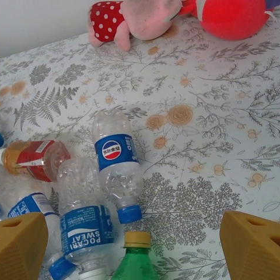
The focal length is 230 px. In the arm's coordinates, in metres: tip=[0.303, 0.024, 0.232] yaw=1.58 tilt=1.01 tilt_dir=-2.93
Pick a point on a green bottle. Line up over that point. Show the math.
Green bottle: at (135, 265)
Where the gripper would land: (190, 254)
Error right in the picture ≈ -0.053 m
Error up in the picture ≈ -0.012 m
Picture right, in the arm's axes = (cos(yaw), sin(yaw)) = (cos(1.58), sin(1.58)) = (-0.009, 1.000)
Picture up, in the arm's axes = (-sin(yaw), cos(yaw)) = (-1.000, -0.009)
Move = error right * picture right + error up * picture up = -0.053 * (-0.009, 1.000) + (-0.012) * (-1.000, -0.009) = (0.012, -0.053) m
New position = tip + move = (0.303, 0.024) + (0.012, -0.053) = (0.315, -0.029) m
Distance to move = sqrt(0.012^2 + (-0.053)^2) = 0.054 m
Already lined up (within 0.02 m)? 0.054 >= 0.02, so no
